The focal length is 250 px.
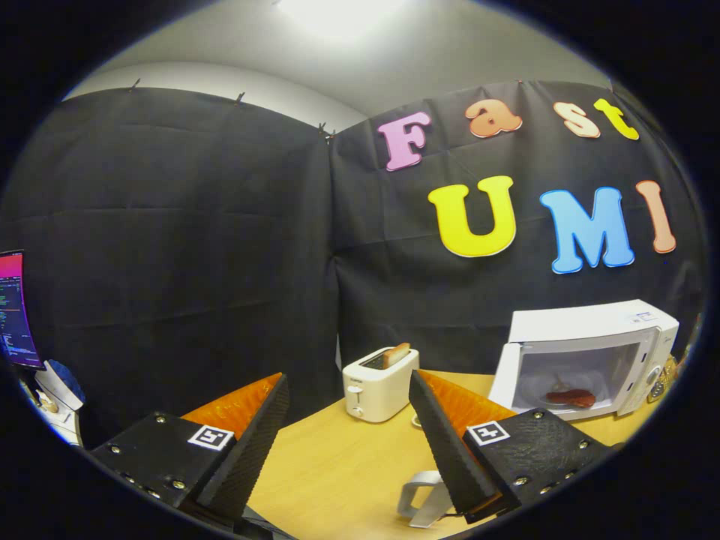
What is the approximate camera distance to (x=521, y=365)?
318 mm

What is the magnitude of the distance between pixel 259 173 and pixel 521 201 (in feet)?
3.127

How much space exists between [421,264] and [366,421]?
0.635 m

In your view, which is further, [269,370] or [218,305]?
[269,370]

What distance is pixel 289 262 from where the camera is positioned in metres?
0.877

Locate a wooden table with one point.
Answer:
(342, 465)

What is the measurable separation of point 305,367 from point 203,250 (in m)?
0.608

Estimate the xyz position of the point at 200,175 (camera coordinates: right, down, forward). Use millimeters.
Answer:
(-526, -374, 638)

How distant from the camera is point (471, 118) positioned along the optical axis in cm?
76.6

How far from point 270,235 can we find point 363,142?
708mm

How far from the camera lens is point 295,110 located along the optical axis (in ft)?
4.816

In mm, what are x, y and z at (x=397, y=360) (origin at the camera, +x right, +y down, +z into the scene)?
(91, 242, 538)

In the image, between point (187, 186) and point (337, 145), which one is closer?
point (187, 186)

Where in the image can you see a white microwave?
[593,352]

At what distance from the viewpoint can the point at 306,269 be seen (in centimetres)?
93.0

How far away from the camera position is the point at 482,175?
0.764 metres

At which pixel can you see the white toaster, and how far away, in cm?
(379,382), 45.6 cm

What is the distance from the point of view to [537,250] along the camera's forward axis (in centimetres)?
64.9

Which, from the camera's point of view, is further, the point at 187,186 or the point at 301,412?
the point at 301,412

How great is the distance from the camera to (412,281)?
0.906 m

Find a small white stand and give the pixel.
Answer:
(421, 499)
